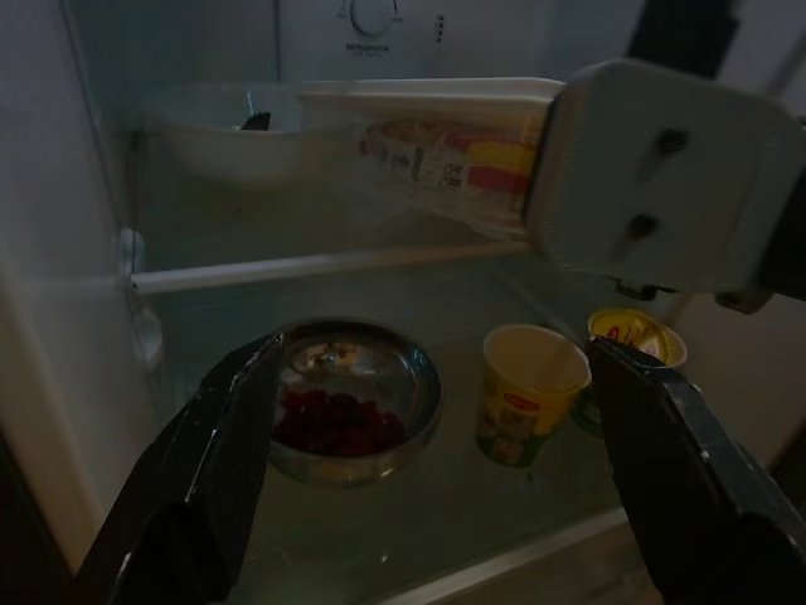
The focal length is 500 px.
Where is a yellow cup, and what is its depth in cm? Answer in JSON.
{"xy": [532, 390], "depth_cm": 37.4}
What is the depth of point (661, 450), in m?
0.077
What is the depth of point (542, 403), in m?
0.379
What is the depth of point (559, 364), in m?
0.427
